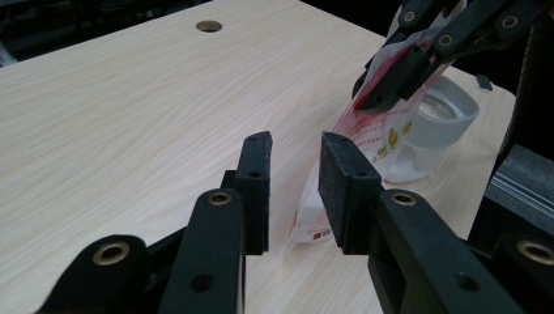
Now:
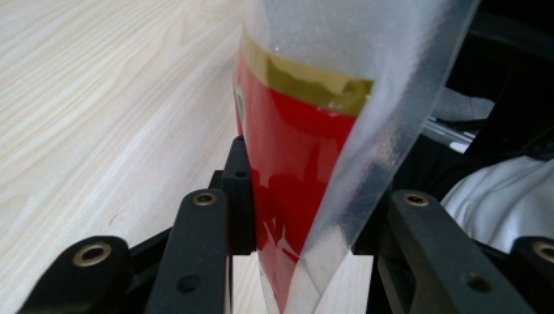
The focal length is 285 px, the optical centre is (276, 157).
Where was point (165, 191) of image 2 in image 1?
[287, 212]
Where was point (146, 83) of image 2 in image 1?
[284, 132]
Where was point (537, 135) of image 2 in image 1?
out of view
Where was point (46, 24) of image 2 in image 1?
[227, 83]
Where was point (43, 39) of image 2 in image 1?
[224, 93]
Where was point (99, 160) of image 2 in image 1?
hidden
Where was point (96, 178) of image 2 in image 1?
hidden
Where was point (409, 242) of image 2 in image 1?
on the gripper
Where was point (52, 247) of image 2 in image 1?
hidden
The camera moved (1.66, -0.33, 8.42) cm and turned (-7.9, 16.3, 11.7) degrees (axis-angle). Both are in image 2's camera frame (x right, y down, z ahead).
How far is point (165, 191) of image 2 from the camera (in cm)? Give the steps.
Match in image 1: (287, 212)
Lens distortion: small
Without the rotation = (287, 212) rotated by (7.9, -16.3, -11.7) degrees = (213, 178)
Disparity in x = 213 - 165 = 48 px
Pixels from centre = 213 - 276 = -63 px
Depth = (focal length * move right - pixels from centre * move ahead) / disparity = (285 * 1.66 - (-63) * 8.42) / 48 = (473.1 - (-530.46)) / 48 = 1003.56 / 48 = 20.9 cm
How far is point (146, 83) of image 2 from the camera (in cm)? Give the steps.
Match in image 1: (284, 132)
Lens distortion: small
Without the rotation = (284, 132) rotated by (7.9, -16.3, -11.7) degrees = (191, 97)
Disparity in x = 191 - 146 = 45 px
Pixels from centre = 191 - 276 = -85 px
Depth = (focal length * move right - pixels from centre * move ahead) / disparity = (285 * 1.66 - (-85) * 8.42) / 45 = (473.1 - (-715.7)) / 45 = 1188.8 / 45 = 26.4 cm
